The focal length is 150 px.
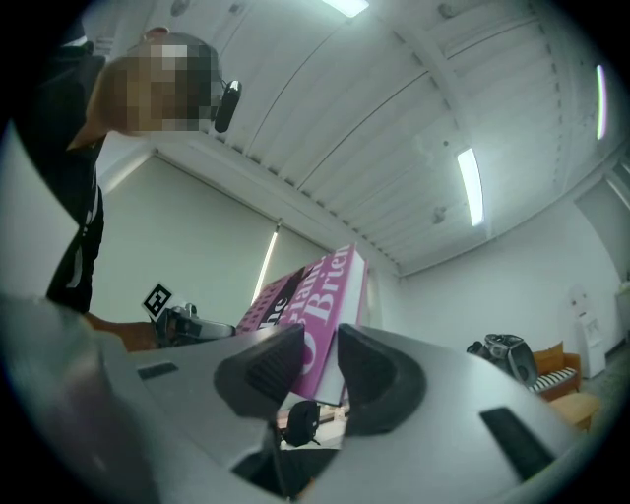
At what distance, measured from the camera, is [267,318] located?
16.6 cm

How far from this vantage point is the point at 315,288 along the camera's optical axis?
14.5 cm

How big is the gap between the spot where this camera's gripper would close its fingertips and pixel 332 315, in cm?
1.9

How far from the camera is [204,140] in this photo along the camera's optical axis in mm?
381

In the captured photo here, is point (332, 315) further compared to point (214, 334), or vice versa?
point (214, 334)

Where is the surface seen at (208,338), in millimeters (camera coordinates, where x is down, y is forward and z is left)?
(144, 189, 179)

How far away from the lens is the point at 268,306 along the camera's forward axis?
0.192 meters

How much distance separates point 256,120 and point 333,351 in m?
0.619

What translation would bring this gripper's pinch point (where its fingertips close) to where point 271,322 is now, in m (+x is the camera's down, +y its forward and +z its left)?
(0.029, 0.048, 0.046)

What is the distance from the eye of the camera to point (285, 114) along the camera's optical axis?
1.286ft

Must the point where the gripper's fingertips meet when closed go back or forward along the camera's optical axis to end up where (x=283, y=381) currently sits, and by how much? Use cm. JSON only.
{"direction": "back", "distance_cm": 3.6}

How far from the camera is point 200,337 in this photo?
185 mm

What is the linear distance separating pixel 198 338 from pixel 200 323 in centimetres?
2.6

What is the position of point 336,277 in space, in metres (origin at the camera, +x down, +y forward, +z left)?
(0.026, 0.141, -0.017)

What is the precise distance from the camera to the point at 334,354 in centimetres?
9.6

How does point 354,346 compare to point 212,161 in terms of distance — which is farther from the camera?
point 212,161

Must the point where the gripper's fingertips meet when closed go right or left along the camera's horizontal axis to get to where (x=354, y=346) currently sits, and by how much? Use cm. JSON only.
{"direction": "right", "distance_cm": 3.0}

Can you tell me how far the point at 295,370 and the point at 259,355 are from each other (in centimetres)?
3.8

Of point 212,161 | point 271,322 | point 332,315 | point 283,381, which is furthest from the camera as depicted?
point 212,161

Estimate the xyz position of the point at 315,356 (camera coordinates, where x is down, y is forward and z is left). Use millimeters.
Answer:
(77, 93, 2)

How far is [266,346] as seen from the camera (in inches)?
2.76

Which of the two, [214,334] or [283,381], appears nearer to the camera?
[283,381]

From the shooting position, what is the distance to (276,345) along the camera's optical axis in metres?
0.074

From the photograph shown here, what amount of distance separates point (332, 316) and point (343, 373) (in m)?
0.043

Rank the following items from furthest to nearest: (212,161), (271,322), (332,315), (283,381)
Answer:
(212,161), (271,322), (332,315), (283,381)

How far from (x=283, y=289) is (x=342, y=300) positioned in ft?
0.338

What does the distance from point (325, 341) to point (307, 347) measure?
16 millimetres
